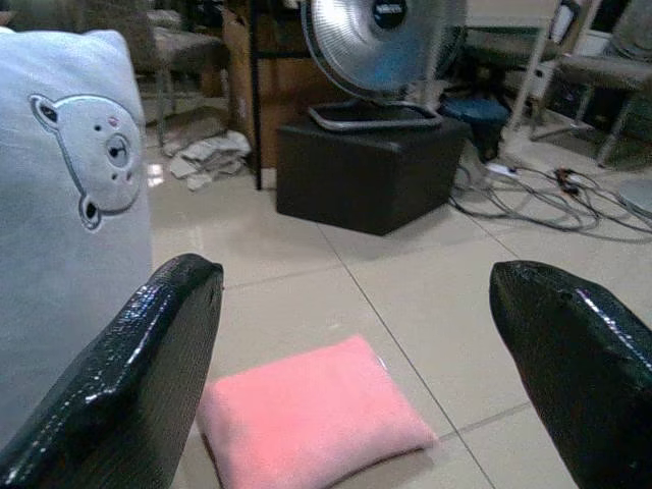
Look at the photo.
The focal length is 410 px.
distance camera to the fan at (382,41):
44 inches.
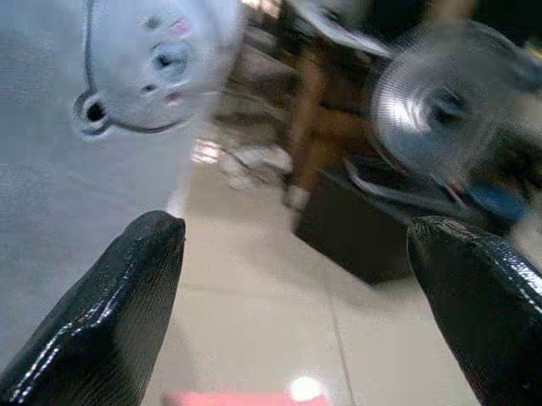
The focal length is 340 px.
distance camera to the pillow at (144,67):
7 inches.
